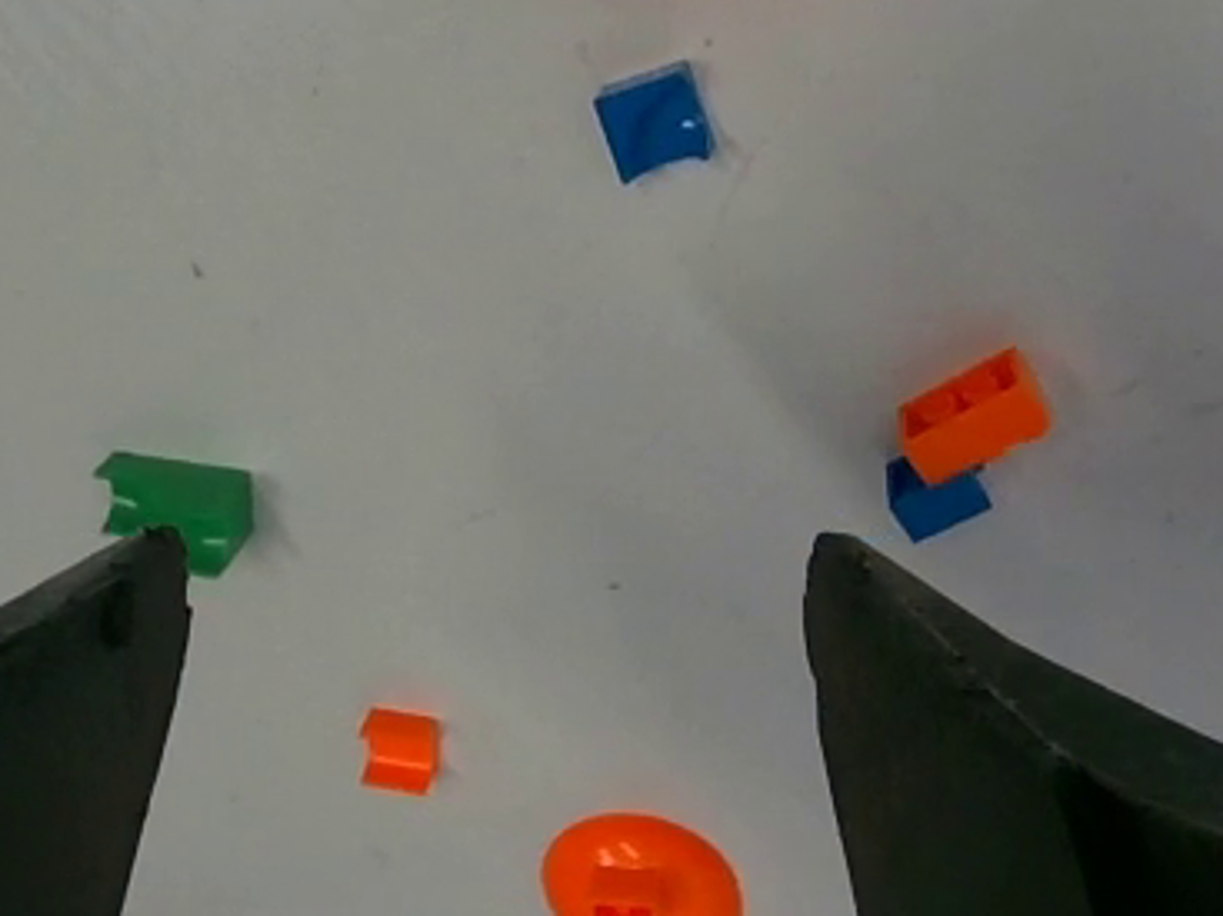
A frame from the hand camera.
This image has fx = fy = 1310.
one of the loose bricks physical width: 1.8 centimeters.
